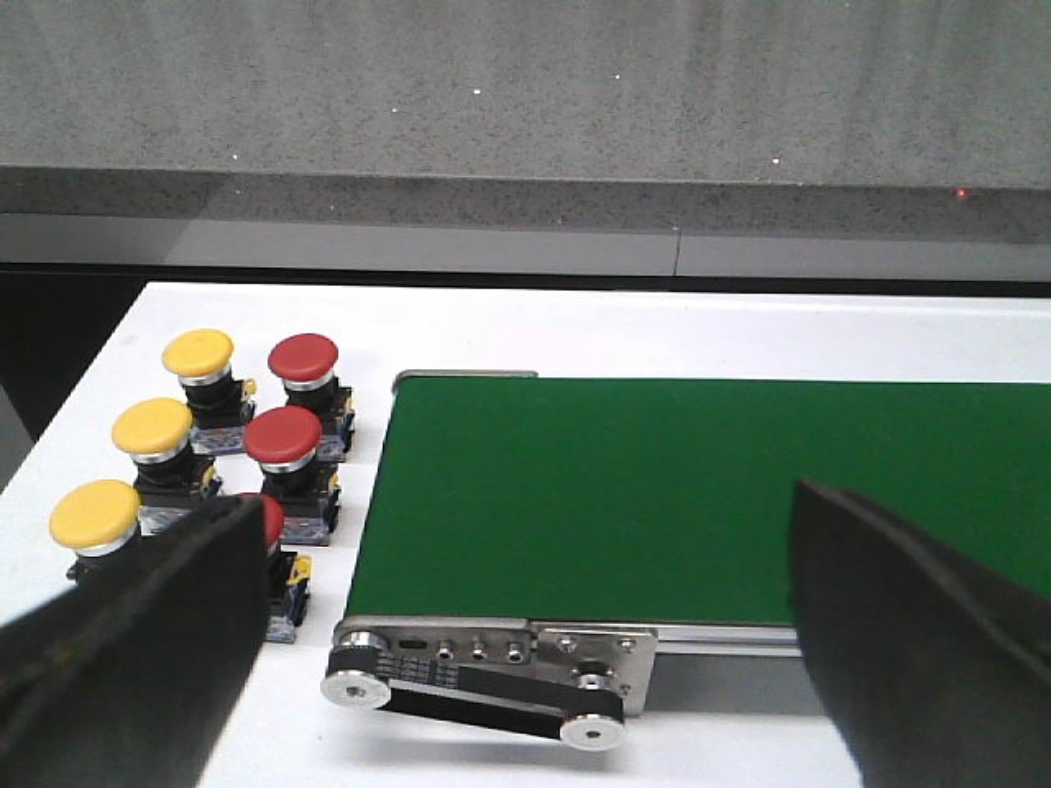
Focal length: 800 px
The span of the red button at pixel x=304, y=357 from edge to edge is 0.038 m.
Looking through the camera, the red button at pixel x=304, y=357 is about 0.450 m away.
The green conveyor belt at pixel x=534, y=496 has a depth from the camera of 0.378 m.
